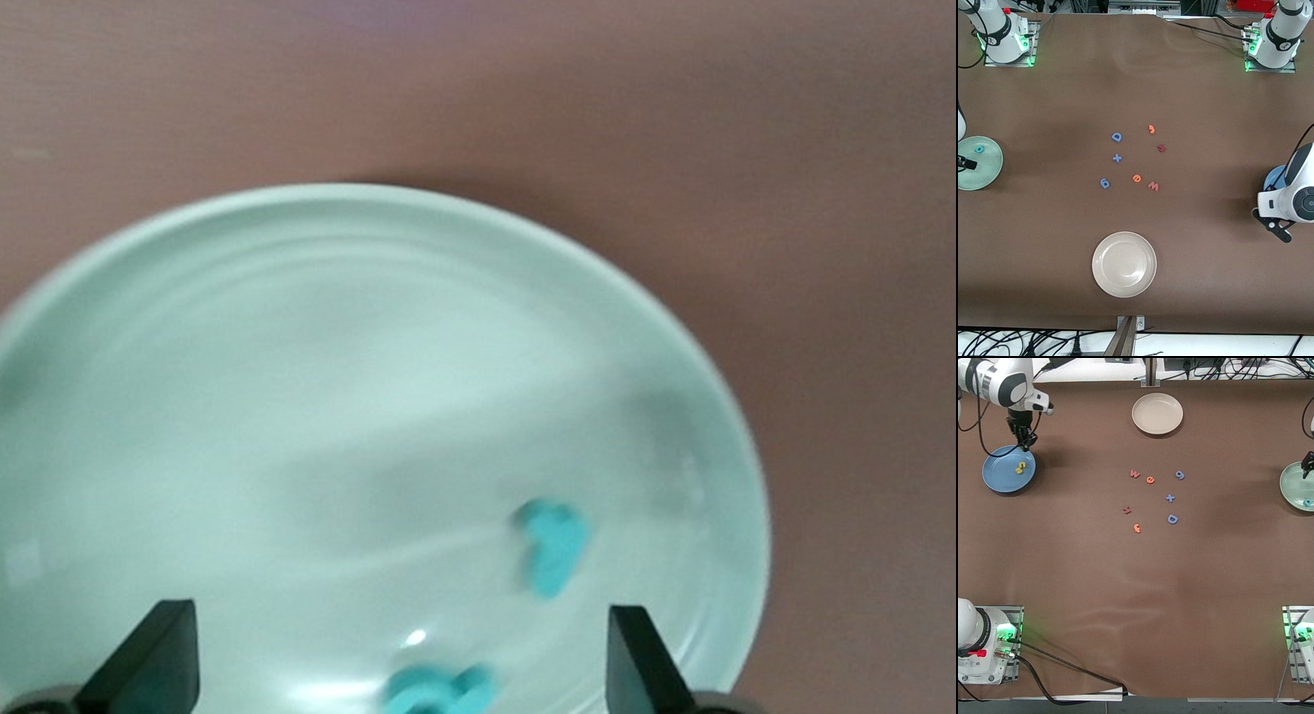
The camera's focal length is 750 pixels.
Question: I need the distance between the fingertips and the green plate at pixel [223, 391]. (in cm)
Answer: approx. 7.1cm

